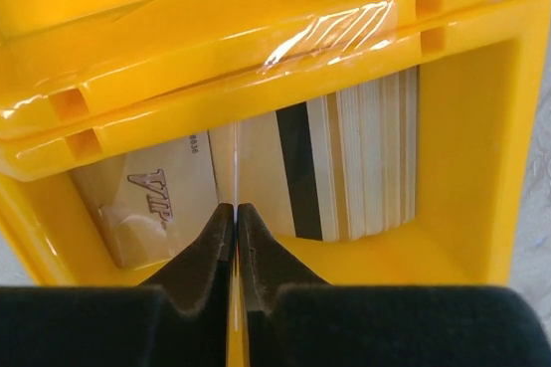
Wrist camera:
If the hand keeps moving straight where it points, how far until the fingertips are level with the tan credit card at column 148, row 189?
(a) 3.0 cm (b) 5.5 cm
-> a
How far apart sideways are the gripper tips and the tan credit card at column 148, row 189, and in what direction?
(a) right: 3.9 cm (b) left: 3.9 cm
-> b
